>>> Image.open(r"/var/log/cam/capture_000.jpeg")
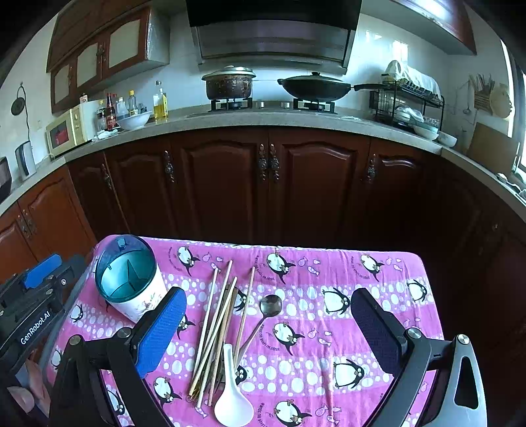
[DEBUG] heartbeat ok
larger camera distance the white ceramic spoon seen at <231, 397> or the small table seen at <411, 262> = The small table.
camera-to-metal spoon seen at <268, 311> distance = 35.1 cm.
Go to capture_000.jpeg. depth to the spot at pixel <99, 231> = 101.5 cm.
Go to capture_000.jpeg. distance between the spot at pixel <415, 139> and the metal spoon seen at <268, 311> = 85.6 cm.
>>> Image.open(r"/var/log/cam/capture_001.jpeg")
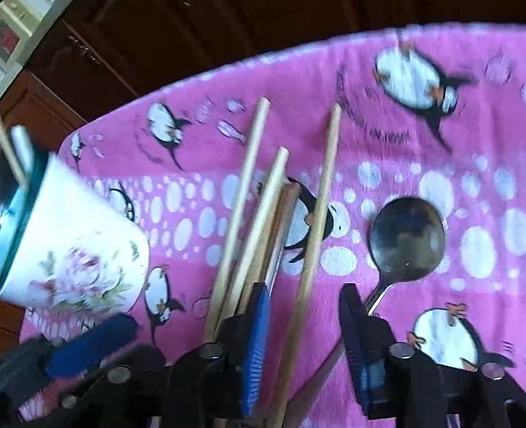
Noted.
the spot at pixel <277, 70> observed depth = 18.0 cm.
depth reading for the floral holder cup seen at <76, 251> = 17.4 cm.
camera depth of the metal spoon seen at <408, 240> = 13.8 cm.
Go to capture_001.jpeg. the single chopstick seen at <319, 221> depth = 14.8 cm.
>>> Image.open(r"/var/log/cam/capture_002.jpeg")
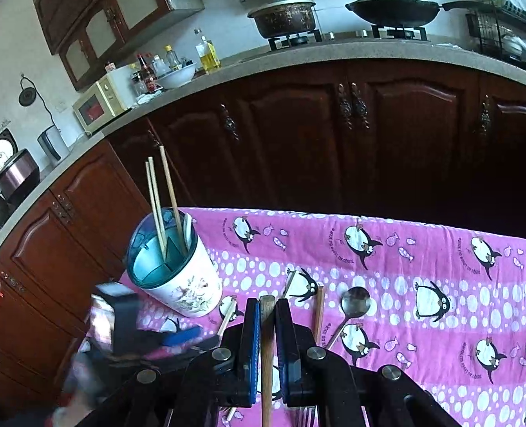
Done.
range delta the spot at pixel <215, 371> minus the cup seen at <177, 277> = -21.9 cm.
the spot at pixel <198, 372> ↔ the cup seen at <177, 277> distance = 23.9 cm.
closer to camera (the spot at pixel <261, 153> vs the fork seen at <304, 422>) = The fork seen at <304, 422>.
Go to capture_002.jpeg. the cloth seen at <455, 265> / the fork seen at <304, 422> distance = 27.7 cm.
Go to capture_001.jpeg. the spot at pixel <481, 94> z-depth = 11.7 cm.
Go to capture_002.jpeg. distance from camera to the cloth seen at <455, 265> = 24.5 cm.
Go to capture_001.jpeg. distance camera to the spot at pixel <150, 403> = 7.0 cm.
